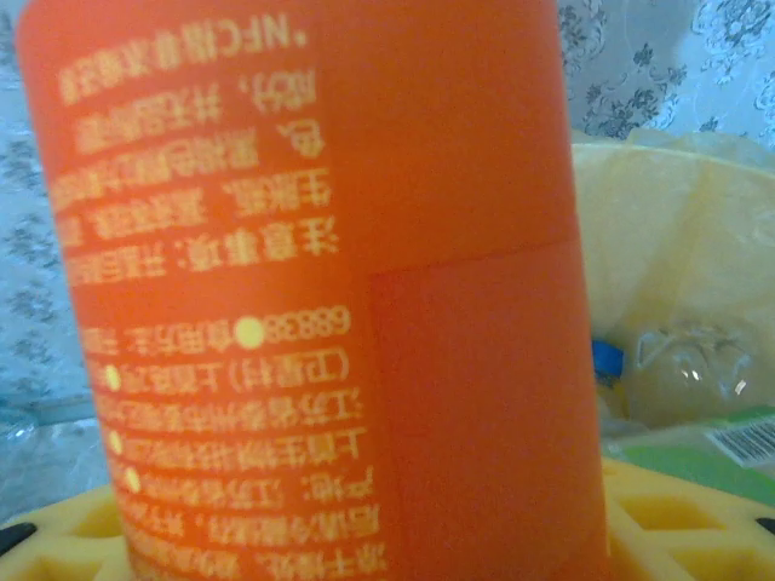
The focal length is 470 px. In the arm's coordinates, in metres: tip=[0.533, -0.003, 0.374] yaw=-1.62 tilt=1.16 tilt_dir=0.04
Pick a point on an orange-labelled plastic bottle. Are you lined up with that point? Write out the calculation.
Orange-labelled plastic bottle: at (313, 194)
Going straight down, the gripper lands at: (394, 469)
Error right in the image: about 0.006 m, ignoring height (the point only appears left of the landing spot because of the viewpoint)
Error up in the image: about 0.002 m
Image right, in the arm's axes = (cos(yaw), sin(yaw)) = (cos(-1.62), sin(-1.62)) = (-0.049, -0.999)
Image up, in the arm's axes = (-sin(yaw), cos(yaw)) = (0.999, -0.049)
Move = error right * image right + error up * image up = 0.006 * (-0.049, -0.999) + 0.002 * (0.999, -0.049) = (0.002, -0.006) m
Target = tip + move = (0.533, -0.003) + (0.002, -0.006) = (0.535, -0.009) m
Length of the move = sqrt(0.002^2 + (-0.006)^2) = 0.006 m
Lined up (within 0.02 m)? 0.006 < 0.02, so yes
